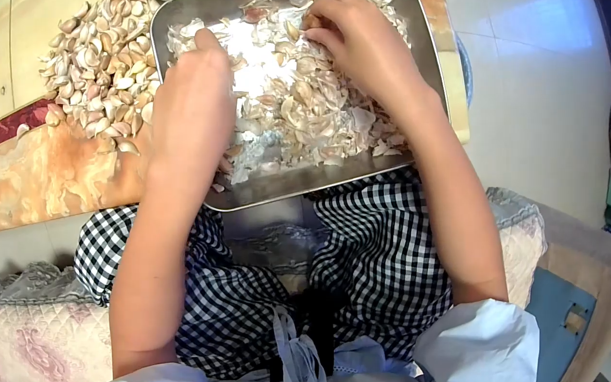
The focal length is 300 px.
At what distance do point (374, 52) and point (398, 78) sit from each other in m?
0.026

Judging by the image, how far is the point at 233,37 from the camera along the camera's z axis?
252 mm

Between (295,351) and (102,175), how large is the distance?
275 mm

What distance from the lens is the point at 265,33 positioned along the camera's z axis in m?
0.256

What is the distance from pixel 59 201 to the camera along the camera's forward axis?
0.250 m

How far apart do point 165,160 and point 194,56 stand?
7.4cm

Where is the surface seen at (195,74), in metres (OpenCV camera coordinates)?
(-0.070, -0.078, 0.176)

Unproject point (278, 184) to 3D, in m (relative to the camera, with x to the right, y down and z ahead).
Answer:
(-0.027, -0.006, 0.298)

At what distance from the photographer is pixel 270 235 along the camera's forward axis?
63.1 cm

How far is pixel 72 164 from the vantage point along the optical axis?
9.66 inches

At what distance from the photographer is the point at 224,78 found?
18.7 centimetres

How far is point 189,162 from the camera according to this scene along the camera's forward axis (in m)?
0.175

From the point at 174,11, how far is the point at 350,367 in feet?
1.518

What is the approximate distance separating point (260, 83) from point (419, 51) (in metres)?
0.169

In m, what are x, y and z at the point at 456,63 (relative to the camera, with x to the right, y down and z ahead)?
(0.193, -0.154, 0.309)

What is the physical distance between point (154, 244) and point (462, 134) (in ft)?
1.158

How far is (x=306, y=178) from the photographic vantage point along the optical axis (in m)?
0.302

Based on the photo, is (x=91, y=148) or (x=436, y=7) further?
(x=436, y=7)

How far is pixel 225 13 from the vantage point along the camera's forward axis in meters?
0.241
